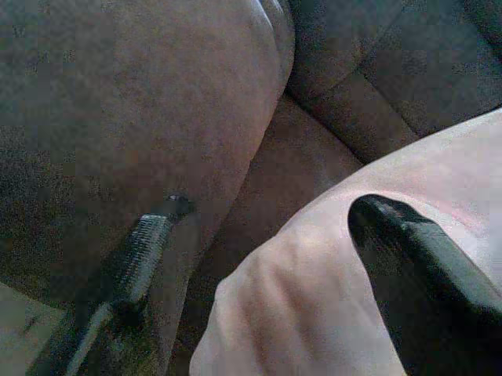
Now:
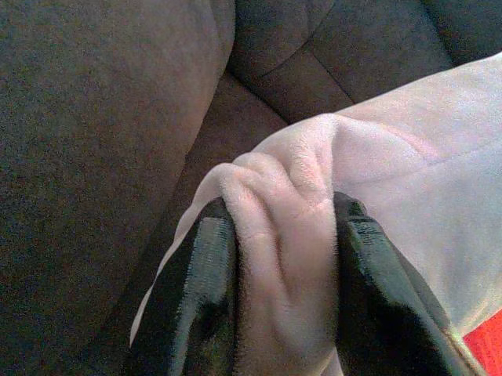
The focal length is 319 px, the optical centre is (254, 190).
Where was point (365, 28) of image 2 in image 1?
[417, 51]
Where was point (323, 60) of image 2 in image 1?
[375, 81]
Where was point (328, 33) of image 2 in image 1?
[380, 56]
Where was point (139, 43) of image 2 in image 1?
[216, 77]
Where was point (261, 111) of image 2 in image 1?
[314, 127]
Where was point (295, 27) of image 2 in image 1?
[348, 52]
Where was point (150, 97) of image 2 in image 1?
[223, 118]
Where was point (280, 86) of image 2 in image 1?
[332, 105]
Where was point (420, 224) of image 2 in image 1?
hidden
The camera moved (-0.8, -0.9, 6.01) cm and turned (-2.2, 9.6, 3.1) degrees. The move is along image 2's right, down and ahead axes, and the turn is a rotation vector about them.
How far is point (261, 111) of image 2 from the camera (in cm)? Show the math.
In image 1: (314, 127)
Lens distortion: small
With the camera's turn undone = (314, 127) rotated by (2.2, -9.6, -3.1) degrees = (256, 114)
Disparity in x = 256 - 261 = -5 px, too small to triangulate
Depth ≈ 57.6 cm
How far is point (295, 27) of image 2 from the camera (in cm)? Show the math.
In image 1: (348, 52)
Lens distortion: small
With the camera's turn undone = (348, 52) rotated by (2.2, -9.6, -3.1) degrees = (286, 39)
Disparity in y = 39 - 27 = 12 px
Pixels from centre = 39 - 190 = -151 px
Depth = (focal length * move down - pixels from centre * move ahead) / disparity = (319 * (-0.9) - (-151) * 6.01) / 12 = (-287.1 - (-907.51)) / 12 = 620.41 / 12 = 51.7 cm
